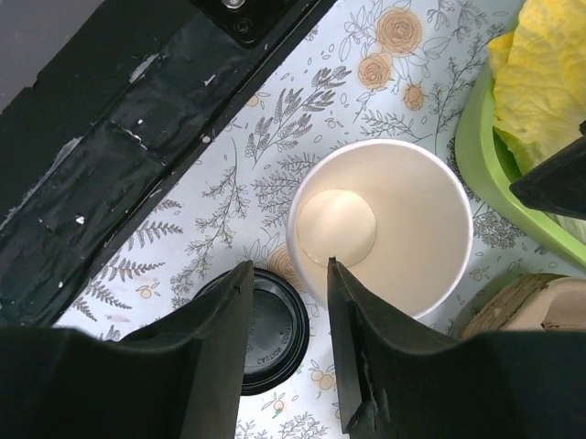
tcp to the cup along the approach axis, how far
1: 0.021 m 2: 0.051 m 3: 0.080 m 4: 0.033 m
3
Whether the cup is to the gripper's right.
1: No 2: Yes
2
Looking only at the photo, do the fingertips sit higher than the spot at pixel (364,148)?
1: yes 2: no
2
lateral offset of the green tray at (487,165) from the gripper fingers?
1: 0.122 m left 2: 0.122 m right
2
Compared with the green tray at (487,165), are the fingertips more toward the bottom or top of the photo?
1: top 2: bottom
2
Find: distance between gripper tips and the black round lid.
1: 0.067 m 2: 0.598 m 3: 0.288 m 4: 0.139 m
4
